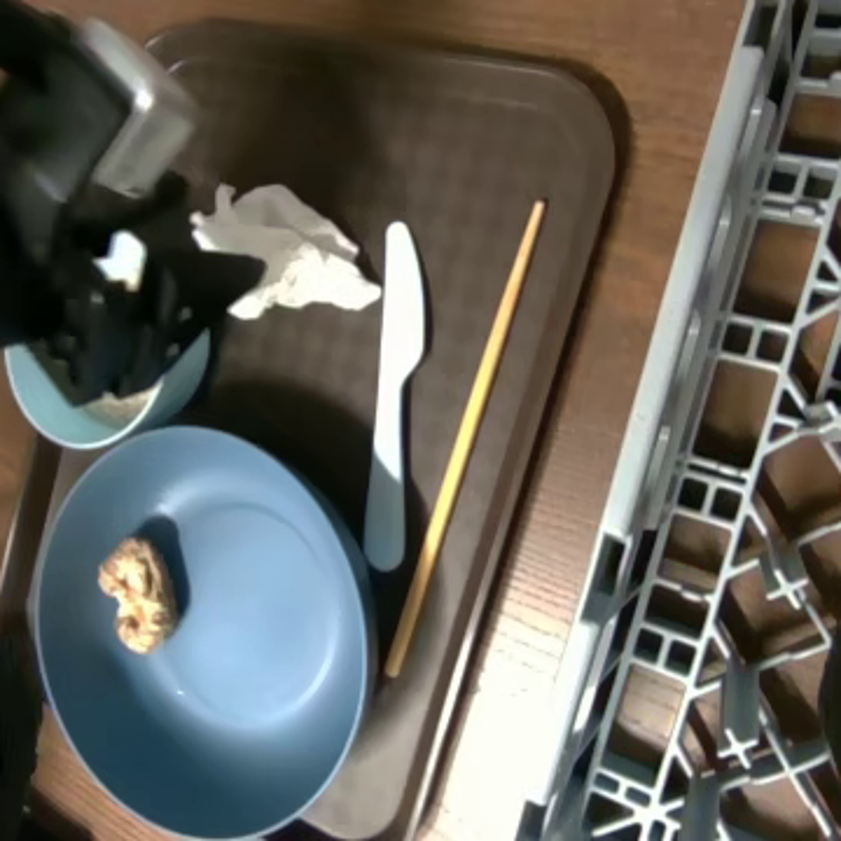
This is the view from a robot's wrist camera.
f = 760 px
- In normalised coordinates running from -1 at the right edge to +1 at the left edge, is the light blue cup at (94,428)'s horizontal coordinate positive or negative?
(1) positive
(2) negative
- (1) positive
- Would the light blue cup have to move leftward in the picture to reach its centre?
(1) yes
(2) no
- (2) no
